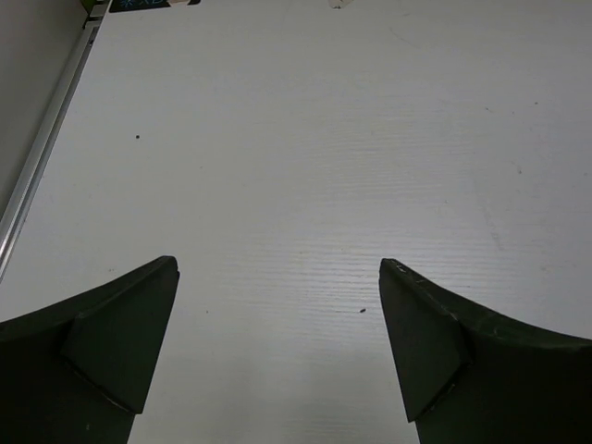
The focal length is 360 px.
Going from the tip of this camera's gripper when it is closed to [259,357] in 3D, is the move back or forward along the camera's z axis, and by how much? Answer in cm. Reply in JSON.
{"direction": "forward", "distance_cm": 8.5}

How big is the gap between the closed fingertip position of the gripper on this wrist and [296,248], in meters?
0.112

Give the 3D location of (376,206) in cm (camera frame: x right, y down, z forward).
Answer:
(6.3, -1.4, 26.5)

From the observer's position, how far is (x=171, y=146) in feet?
1.034

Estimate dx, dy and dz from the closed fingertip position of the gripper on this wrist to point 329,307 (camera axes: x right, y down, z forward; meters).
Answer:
(0.032, 0.038, 0.091)

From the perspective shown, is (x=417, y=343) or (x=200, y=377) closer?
(x=417, y=343)

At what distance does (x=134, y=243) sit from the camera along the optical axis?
0.924 feet

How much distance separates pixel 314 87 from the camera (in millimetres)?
319

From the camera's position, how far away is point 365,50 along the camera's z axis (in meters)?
0.328

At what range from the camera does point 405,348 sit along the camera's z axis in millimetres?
114

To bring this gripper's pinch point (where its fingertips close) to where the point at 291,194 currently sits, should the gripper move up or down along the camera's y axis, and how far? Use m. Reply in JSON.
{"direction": "up", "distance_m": 0.040}

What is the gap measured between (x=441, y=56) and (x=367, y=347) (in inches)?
9.94

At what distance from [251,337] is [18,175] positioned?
0.917 feet

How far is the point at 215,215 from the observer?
0.281 meters

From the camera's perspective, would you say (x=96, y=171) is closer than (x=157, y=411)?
No

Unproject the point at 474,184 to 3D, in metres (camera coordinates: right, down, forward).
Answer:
(0.134, -0.030, 0.261)

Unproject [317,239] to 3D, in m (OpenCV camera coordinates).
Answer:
(0.021, 0.010, 0.261)

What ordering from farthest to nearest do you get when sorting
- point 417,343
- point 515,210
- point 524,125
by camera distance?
1. point 524,125
2. point 515,210
3. point 417,343

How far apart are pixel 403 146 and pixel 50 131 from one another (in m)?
0.334

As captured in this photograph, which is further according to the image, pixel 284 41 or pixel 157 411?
pixel 284 41

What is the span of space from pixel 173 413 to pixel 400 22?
371mm

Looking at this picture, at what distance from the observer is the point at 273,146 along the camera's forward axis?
30.0 centimetres

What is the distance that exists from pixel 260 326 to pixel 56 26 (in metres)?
0.436

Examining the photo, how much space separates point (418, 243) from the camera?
0.818 feet

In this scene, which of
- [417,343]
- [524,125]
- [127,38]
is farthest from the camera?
[127,38]

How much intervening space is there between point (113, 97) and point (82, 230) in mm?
141

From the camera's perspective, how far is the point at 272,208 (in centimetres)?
27.7
